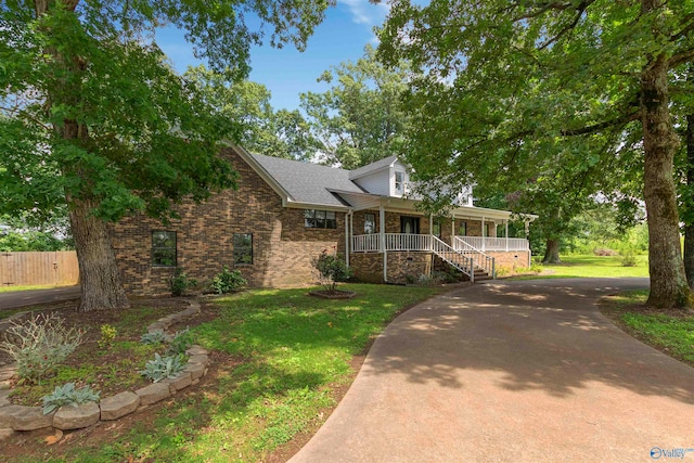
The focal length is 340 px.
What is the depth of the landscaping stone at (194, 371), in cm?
415.0
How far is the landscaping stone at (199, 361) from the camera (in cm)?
447.7
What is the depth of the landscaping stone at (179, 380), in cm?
384.8
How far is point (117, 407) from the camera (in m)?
3.305
